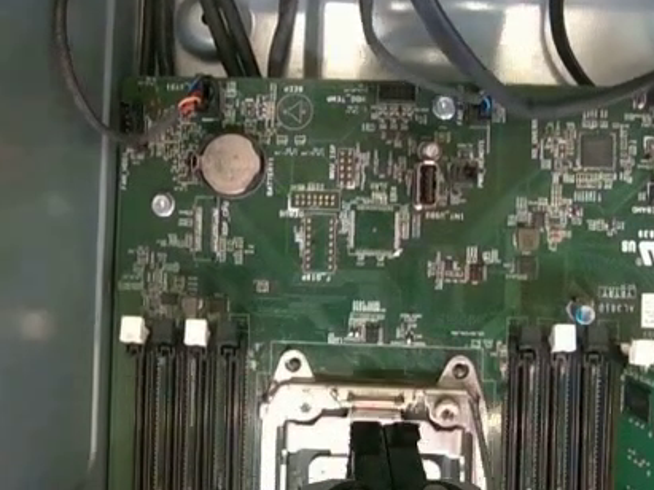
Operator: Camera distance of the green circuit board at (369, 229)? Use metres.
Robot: 0.213 m.
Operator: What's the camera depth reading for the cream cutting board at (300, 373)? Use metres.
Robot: I can't find the cream cutting board in this picture.
